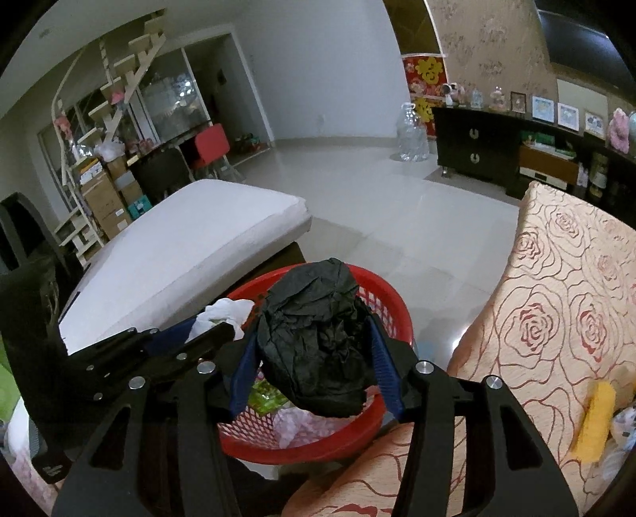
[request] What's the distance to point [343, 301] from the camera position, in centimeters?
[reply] 10.4
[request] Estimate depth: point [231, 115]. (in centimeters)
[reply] 374.6
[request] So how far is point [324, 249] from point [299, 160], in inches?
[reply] 62.1
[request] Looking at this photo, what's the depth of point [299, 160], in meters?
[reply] 2.320
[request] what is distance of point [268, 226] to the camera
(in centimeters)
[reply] 48.2
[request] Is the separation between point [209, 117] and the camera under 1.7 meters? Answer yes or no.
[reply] No.
